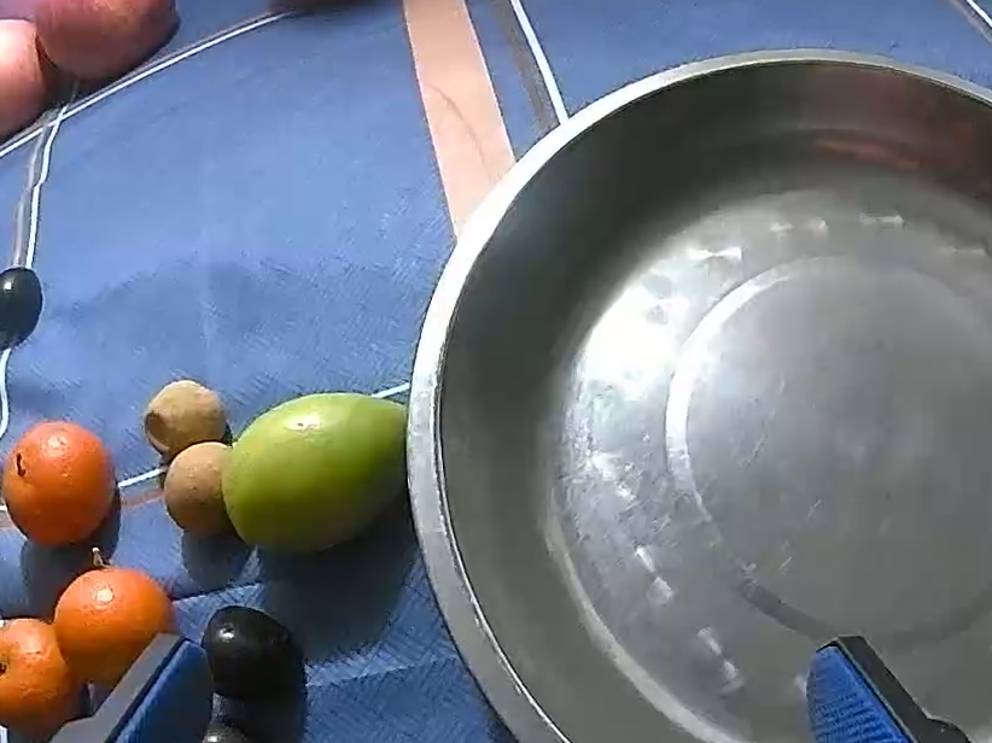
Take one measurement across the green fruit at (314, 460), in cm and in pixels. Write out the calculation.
Real size ≈ 4.0 cm
Endpoints: (311, 551), (317, 395)
Size in pixels = sqrt((317 - 311)^2 + (551 - 395)^2) = 156 px
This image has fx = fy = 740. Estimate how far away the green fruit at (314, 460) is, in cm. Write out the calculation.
Depth = focal length * real size / size in pixels = 740 * 4.0 / 156 = 19.0 cm
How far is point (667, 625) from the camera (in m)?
0.176
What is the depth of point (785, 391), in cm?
19.4
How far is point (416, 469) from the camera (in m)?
0.169
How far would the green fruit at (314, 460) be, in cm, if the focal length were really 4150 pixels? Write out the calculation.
Depth = focal length * real size / size in pixels = 4150 * 4.0 / 156 = 106.4 cm
